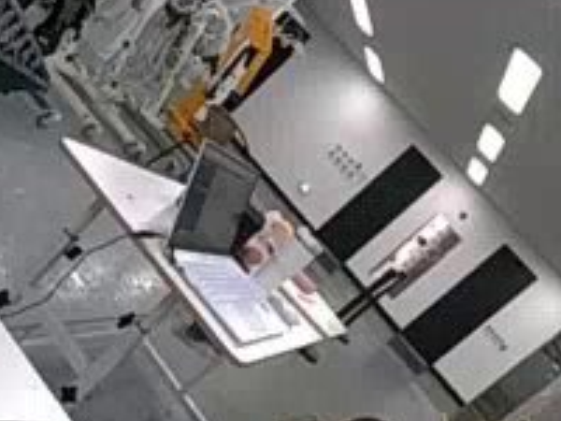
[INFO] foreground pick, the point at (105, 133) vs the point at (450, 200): the point at (105, 133)
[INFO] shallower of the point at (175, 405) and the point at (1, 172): the point at (175, 405)
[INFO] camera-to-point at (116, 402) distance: 2.04 m
